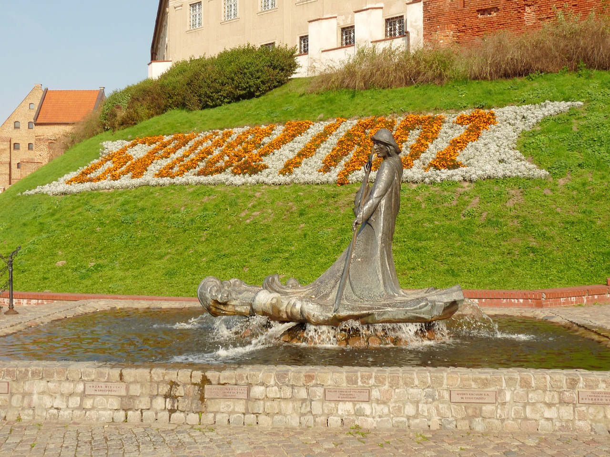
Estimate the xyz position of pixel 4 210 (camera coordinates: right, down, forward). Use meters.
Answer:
(-10.35, -0.62, 20.70)

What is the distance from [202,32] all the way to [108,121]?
466 inches

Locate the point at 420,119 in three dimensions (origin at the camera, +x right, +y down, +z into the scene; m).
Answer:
(3.66, -3.47, 19.12)

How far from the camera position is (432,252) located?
13062 millimetres

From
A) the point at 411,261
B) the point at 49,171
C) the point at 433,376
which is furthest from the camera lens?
the point at 49,171

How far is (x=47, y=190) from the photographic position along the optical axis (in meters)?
21.6

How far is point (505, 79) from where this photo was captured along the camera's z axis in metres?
20.5

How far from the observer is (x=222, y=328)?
28.0 ft

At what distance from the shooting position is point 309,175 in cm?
1780

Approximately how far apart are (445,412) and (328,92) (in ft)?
63.7

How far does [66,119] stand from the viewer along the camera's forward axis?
58.6m

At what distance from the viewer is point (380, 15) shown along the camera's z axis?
27.6 meters

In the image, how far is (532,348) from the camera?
724 centimetres

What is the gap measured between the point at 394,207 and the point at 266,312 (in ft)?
6.74

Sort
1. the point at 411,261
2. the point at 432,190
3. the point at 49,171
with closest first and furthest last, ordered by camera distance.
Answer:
1. the point at 411,261
2. the point at 432,190
3. the point at 49,171

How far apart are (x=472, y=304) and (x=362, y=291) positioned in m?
2.47

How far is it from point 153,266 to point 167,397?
9.11 m

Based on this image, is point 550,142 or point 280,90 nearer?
point 550,142

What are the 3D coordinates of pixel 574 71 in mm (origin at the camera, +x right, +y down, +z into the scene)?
(8752, -5108, 19547)

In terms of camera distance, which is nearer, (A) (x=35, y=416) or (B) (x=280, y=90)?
(A) (x=35, y=416)

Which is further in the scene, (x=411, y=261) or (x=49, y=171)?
(x=49, y=171)

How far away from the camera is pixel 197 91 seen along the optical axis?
88.2 feet

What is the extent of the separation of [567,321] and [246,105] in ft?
62.2
